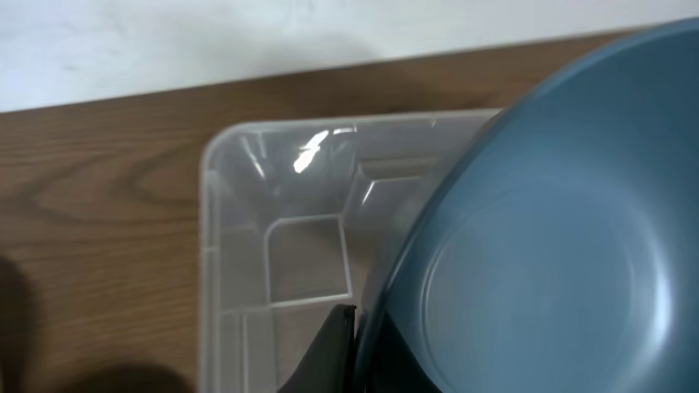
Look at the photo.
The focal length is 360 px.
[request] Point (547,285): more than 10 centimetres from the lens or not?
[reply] Yes.
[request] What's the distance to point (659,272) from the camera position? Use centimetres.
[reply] 14.6
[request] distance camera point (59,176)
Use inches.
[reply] 12.5
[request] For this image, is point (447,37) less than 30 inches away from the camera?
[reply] Yes.
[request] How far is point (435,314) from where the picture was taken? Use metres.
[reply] 0.121
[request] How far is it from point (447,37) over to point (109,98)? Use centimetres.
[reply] 36.5
